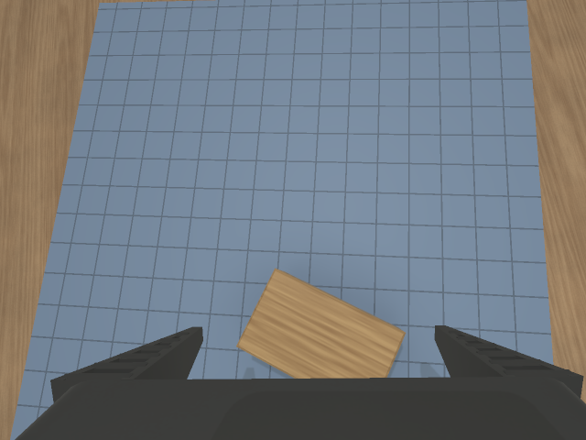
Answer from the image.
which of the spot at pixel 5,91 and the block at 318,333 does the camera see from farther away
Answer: the spot at pixel 5,91
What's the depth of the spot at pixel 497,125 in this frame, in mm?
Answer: 218 mm
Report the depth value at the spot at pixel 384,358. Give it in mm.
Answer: 174 mm
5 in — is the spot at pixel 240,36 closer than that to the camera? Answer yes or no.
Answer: no
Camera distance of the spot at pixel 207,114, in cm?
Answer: 25.3 cm
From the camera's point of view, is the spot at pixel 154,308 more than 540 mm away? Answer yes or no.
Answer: no
